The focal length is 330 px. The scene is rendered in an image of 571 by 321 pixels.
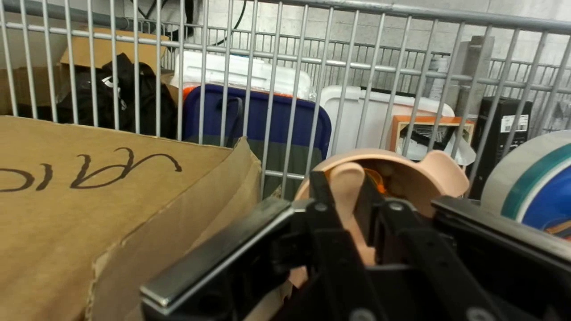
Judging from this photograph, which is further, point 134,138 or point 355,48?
point 355,48

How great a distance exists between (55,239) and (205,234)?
6.8cm

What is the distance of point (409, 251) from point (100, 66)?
70.9 cm

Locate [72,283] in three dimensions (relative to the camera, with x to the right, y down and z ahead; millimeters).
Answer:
(-76, 44, 117)

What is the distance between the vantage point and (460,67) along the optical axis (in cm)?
78.5

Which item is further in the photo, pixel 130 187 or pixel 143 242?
pixel 130 187

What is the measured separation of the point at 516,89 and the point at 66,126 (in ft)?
3.104

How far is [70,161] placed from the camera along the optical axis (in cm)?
22.0

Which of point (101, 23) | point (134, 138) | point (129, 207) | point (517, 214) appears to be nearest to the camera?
point (129, 207)

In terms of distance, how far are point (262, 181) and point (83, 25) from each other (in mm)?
621

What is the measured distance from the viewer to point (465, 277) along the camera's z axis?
3.34 inches

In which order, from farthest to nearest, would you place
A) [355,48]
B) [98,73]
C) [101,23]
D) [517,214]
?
[355,48]
[101,23]
[98,73]
[517,214]

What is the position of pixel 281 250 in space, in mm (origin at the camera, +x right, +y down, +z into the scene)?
(-1, 31, 114)

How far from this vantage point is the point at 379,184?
25.0 cm

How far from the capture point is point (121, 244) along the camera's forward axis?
116 mm

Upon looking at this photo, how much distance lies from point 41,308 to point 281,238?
0.264 feet

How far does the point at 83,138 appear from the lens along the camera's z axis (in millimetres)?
267

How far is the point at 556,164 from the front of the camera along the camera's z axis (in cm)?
21.6

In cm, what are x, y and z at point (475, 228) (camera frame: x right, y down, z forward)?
(6.6, 2.3, 11.4)

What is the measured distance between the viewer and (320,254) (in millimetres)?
100

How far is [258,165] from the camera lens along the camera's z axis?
299 millimetres

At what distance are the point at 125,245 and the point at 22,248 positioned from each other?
0.163 ft

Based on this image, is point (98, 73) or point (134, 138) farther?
point (98, 73)
